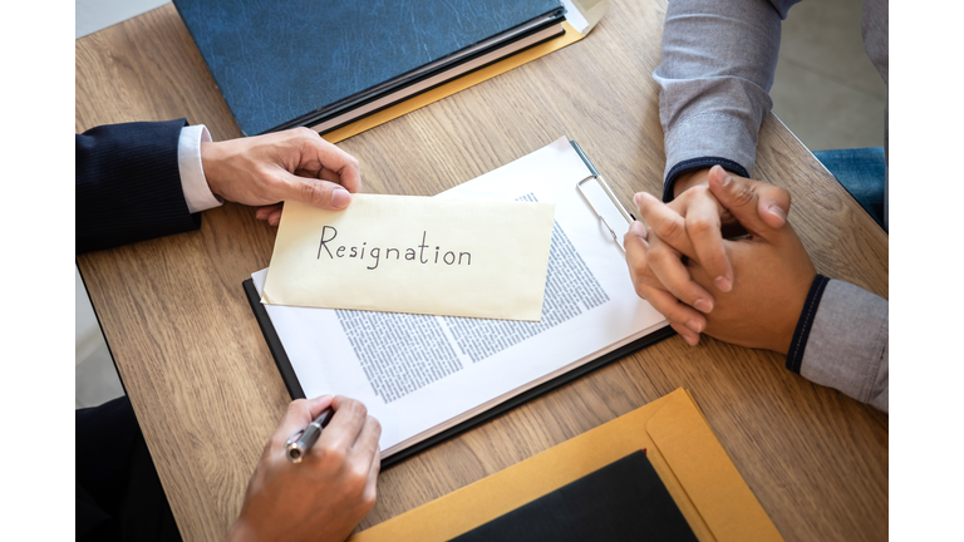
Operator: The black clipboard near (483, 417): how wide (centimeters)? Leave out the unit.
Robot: 25.6
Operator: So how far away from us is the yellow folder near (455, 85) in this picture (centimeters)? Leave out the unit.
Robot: 72.8
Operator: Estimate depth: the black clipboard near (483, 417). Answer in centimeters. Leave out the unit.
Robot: 58.2
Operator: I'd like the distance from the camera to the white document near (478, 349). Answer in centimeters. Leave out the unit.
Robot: 59.6
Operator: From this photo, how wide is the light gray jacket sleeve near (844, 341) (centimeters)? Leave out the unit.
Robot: 11.5
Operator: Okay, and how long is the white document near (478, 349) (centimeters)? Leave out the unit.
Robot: 28.8
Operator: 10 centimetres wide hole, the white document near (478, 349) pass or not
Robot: no
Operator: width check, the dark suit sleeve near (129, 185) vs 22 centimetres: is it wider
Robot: no
